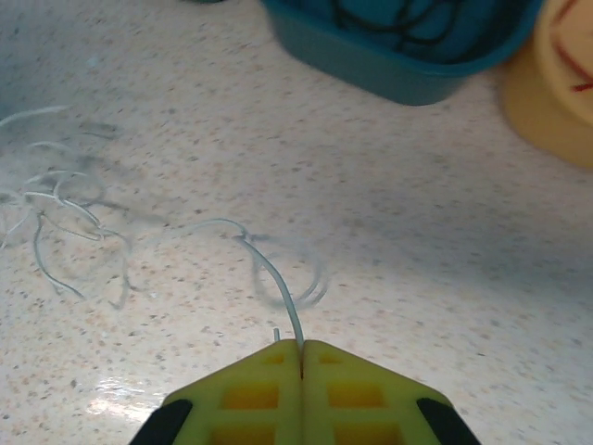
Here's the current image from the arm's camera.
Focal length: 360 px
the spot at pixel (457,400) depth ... 0.221 m
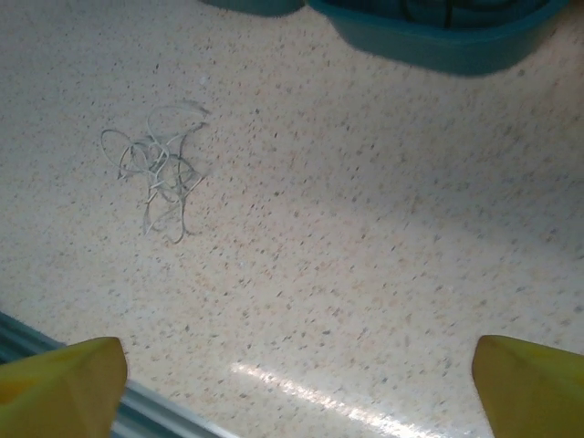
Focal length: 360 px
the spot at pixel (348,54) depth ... 0.271 m
